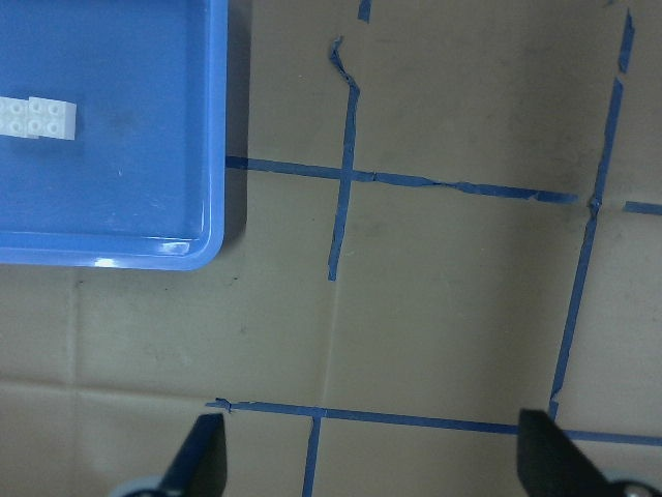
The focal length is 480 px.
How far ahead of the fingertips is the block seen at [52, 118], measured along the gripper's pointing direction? 0.27 m
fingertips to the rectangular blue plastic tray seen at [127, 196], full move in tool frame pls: left 0.20 m, up 0.07 m, forward 0.29 m
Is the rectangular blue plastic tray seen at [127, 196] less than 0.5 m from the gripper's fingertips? yes
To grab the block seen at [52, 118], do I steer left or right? left
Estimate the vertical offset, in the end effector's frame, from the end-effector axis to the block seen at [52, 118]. up 0.14 m
